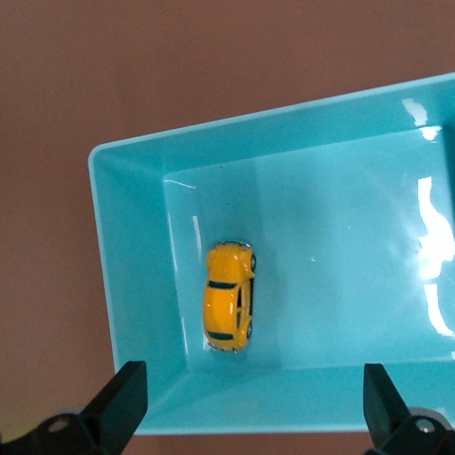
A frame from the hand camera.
Along its longest axis, the yellow beetle car measures 11 centimetres.
The vector from the yellow beetle car at column 228, row 309 to the teal bin at column 125, row 284 has a length of 9 centimetres.
The distance from the camera to the teal bin is 32 centimetres.
In this image, the depth of the yellow beetle car is roughly 34 centimetres.
